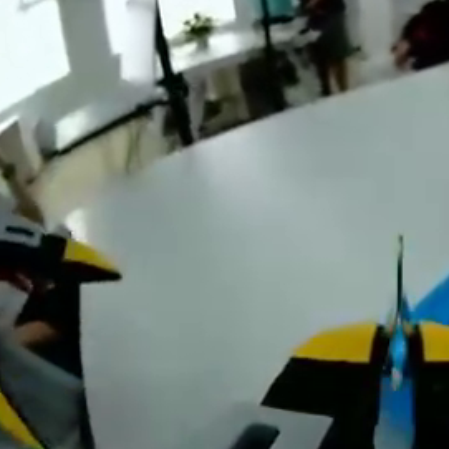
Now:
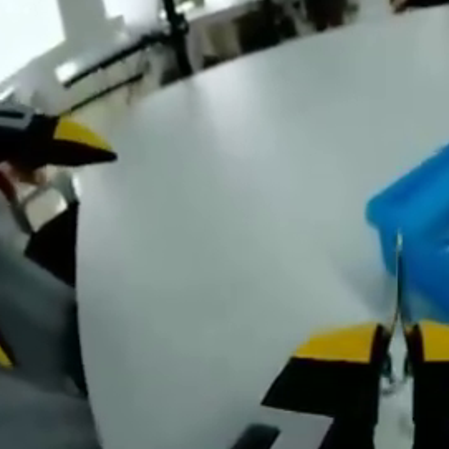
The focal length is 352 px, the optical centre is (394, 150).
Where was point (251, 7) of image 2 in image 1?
[253, 54]
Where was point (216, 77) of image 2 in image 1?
[217, 146]
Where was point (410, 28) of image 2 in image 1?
[410, 93]
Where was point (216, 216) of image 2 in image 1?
[215, 329]
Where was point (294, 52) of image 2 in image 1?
[294, 120]
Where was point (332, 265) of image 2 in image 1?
hidden
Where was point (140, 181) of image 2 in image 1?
[140, 275]
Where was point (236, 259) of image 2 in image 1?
[237, 378]
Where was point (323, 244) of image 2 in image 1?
hidden
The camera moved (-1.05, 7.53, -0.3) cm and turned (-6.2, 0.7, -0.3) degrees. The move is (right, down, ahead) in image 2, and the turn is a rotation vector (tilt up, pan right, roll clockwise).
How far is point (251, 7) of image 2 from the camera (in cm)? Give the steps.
In image 1: (253, 54)
Lens distortion: too large to triangulate
Depth ≈ 183.0 cm
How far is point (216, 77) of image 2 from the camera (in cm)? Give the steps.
In image 1: (217, 146)
Lens distortion: too large to triangulate
Depth ≈ 60.2 cm
